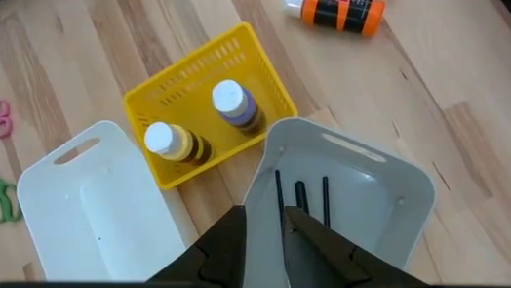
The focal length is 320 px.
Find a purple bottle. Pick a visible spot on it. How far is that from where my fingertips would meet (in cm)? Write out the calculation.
Where the fingertips would meet: pixel (265, 219), depth ≈ 10.9 cm
Purple bottle: pixel (236, 105), depth ≈ 25.6 cm
Forward = object depth - fingertip depth = 25.6 - 10.9 = 14.7 cm
Right of the fingertips ≈ -0.9 cm
Down from the fingertips ≈ -6.6 cm
Total distance = √(forward² + right² + down²) = √(14.7² + (-0.9)² + (-6.6)²) = 16.1 cm
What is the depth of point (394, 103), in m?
0.322
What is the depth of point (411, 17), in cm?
32.5
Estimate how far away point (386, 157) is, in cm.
25.2
